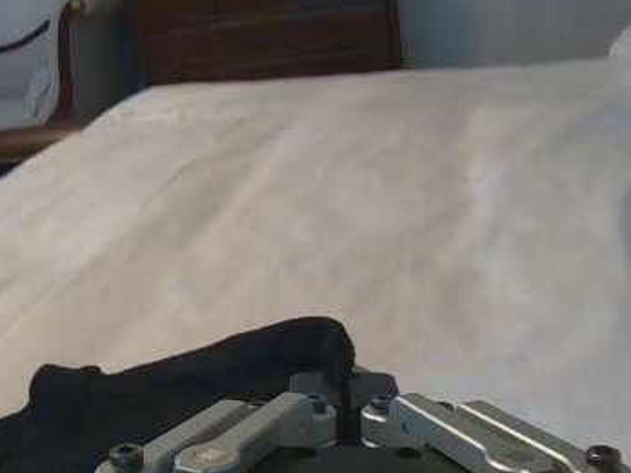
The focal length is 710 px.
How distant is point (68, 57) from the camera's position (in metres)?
2.881

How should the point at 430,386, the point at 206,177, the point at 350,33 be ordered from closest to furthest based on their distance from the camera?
the point at 430,386 → the point at 206,177 → the point at 350,33

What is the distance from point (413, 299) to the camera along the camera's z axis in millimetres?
566

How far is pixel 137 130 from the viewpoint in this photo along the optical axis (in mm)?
1286

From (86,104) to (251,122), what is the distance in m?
2.111

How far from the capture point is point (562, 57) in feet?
10.761

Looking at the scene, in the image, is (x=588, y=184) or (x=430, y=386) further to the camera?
(x=588, y=184)

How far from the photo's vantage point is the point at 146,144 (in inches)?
45.04

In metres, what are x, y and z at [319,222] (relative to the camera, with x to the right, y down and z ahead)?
(0.003, -0.014, 0.736)

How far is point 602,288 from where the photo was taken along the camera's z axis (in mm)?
530

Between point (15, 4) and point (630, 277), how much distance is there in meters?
3.709

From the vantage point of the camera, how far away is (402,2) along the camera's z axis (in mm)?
3311

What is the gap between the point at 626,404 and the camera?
0.426m

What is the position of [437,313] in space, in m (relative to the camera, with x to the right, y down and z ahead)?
(0.092, 0.058, 0.542)

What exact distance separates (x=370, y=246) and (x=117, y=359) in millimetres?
251

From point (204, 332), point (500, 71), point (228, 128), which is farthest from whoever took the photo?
point (500, 71)

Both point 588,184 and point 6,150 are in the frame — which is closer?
point 588,184

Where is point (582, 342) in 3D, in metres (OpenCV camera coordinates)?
(0.180, 0.071, 0.482)

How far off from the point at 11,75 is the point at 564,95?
10.521 feet

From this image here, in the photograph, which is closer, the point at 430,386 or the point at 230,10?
the point at 430,386

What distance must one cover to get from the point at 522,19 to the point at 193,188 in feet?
9.142

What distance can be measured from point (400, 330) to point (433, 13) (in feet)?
9.947

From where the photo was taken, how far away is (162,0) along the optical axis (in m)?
2.981
